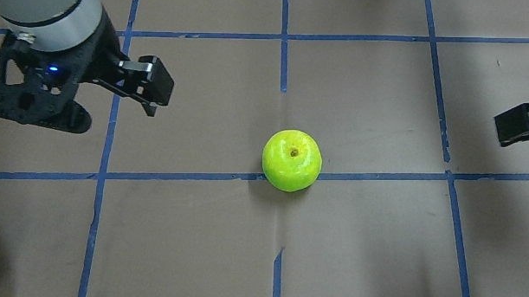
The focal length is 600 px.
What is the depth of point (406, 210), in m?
0.84
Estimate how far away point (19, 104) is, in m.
0.49
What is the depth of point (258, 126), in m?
0.89
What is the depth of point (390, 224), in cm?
82.7
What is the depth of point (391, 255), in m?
0.80
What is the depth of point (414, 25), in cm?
99.1
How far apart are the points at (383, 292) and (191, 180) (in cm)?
30.0
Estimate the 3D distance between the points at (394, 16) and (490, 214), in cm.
35.4
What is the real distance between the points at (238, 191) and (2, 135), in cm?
35.3
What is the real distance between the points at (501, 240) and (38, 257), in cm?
61.3
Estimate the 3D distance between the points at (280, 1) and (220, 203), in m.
0.35
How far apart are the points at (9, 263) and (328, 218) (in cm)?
41.6
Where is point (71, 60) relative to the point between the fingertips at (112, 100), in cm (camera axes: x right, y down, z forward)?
2.6, -3.7, -16.8
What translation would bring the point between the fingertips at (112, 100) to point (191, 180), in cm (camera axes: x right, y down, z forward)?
5.0, 11.6, 16.6
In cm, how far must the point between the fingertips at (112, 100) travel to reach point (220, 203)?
23.3
